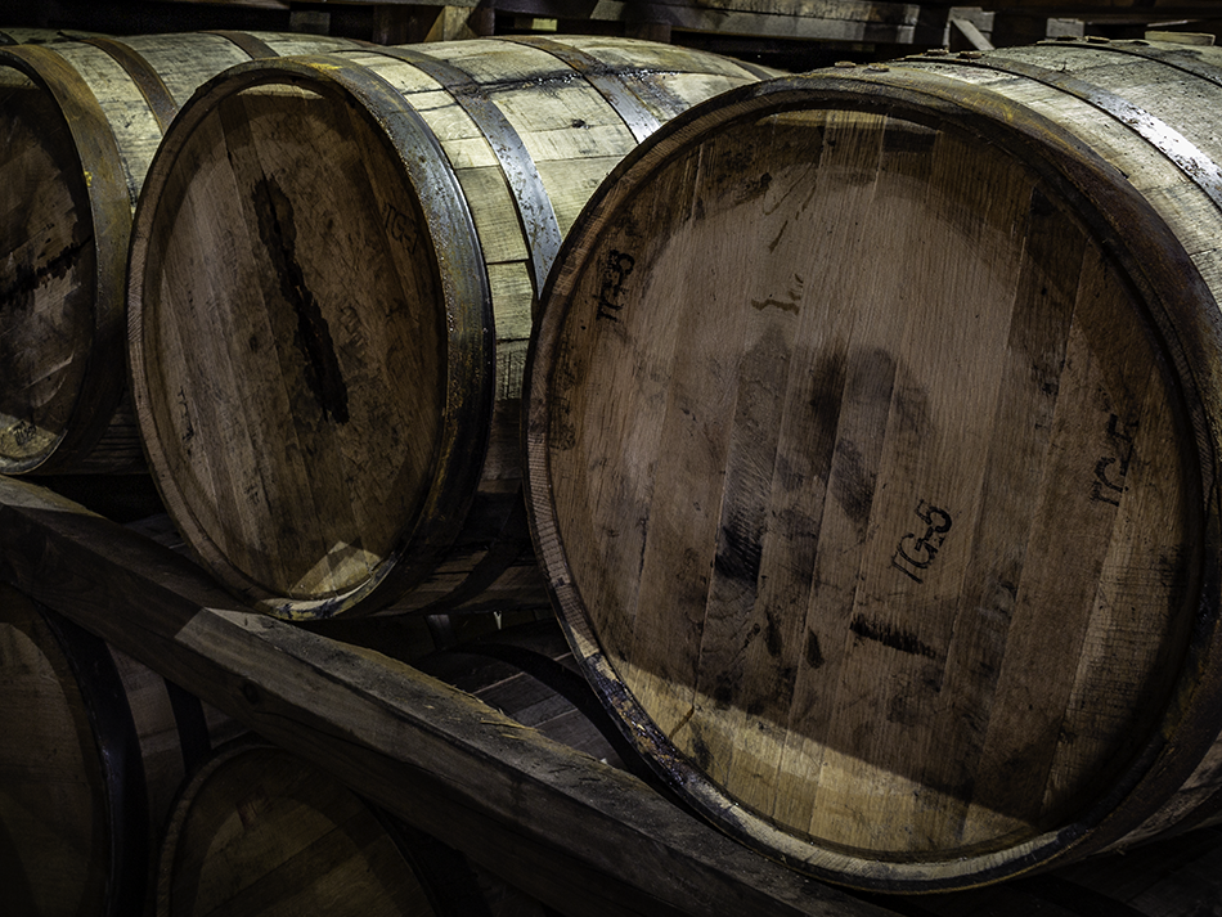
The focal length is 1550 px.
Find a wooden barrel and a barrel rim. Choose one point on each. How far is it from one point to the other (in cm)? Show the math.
Wooden barrel: pixel (371, 308), depth ~ 151.2 cm
Barrel rim: pixel (1198, 387), depth ~ 99.5 cm
Offset in the image plane ~ 61.1 cm
Depth offset = 151.2 - 99.5 = 51.7 cm
Straight-line distance = sqrt(offset in the image plane**2 + depth offset**2) = sqrt(61.1**2 + 51.7**2) = 80.0 cm
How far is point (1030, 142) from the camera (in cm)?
104.6
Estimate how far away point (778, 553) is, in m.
1.267
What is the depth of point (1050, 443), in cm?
109.7
